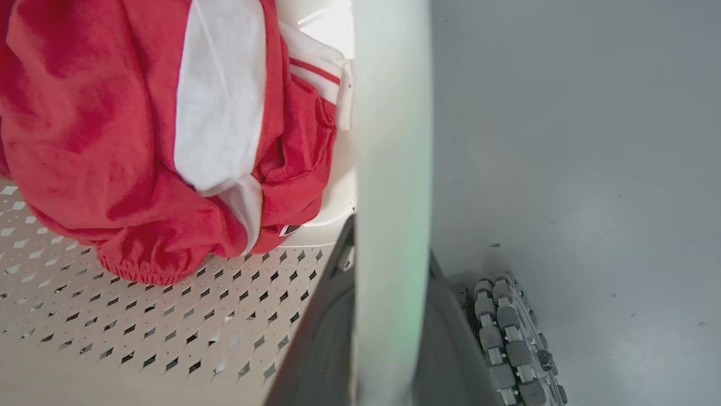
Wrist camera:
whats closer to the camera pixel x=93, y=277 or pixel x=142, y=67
pixel x=142, y=67
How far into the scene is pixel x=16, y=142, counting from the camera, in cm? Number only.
19.0
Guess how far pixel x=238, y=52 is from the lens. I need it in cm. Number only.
18.7
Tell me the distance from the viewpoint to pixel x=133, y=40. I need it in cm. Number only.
18.9
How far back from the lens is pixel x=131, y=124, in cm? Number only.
18.9
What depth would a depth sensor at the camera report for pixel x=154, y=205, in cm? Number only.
19.9
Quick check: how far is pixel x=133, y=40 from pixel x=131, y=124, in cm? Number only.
4.3
